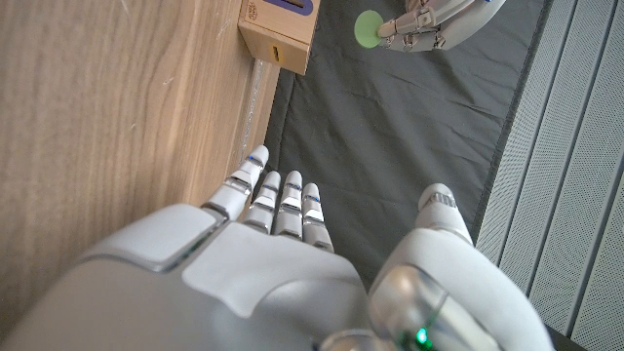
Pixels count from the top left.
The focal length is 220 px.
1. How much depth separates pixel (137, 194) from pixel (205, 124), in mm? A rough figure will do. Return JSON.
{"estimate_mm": 80}
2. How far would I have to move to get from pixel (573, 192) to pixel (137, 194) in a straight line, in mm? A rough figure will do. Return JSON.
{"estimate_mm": 1807}
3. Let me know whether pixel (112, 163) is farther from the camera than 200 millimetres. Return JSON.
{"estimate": false}
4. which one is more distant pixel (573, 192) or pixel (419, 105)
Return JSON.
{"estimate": "pixel (573, 192)"}
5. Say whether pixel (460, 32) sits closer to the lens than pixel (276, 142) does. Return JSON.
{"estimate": true}
